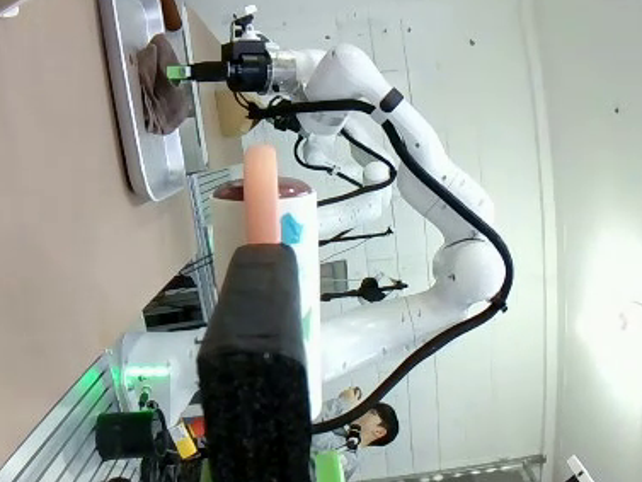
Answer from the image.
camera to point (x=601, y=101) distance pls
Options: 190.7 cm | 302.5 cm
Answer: 302.5 cm
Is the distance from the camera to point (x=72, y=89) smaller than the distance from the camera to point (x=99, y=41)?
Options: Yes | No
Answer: Yes
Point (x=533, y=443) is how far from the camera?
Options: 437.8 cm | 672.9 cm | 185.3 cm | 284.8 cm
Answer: 437.8 cm
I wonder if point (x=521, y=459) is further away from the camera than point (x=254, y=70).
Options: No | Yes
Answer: Yes
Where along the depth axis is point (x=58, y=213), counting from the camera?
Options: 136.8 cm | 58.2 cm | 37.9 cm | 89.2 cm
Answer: 58.2 cm
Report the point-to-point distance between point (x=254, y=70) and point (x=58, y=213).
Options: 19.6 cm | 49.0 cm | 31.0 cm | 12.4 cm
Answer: 49.0 cm
